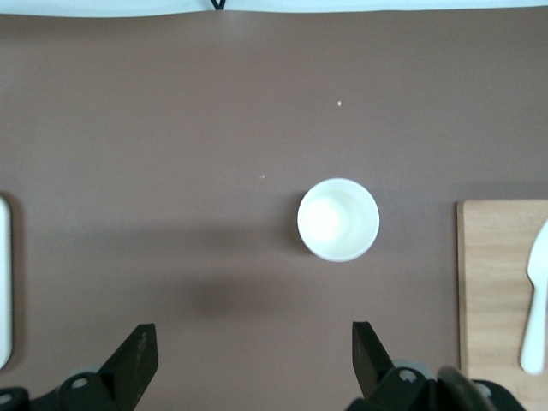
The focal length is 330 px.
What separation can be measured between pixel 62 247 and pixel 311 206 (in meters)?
0.301

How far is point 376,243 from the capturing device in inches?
15.19

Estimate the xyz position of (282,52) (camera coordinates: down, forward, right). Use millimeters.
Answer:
(-186, 399, 8)

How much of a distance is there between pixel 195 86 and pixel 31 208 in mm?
247

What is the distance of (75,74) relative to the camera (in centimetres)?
40.3

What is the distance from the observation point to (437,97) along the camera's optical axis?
1.284ft

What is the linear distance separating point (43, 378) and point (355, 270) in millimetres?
389

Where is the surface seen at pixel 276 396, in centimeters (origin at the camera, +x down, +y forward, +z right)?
(21.8, 37.9, 0.0)

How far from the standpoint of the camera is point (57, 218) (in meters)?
0.395

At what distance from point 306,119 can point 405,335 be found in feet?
0.906

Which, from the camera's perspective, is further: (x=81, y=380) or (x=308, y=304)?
(x=308, y=304)

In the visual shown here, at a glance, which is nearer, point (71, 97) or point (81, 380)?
point (81, 380)

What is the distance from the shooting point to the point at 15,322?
0.391 m

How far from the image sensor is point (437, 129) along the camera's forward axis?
1.279 feet

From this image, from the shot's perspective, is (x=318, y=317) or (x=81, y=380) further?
(x=318, y=317)

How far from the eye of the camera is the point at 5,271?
38.7 centimetres

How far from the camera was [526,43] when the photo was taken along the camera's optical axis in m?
0.392

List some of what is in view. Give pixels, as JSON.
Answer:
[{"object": "white knife", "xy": [535, 308]}]
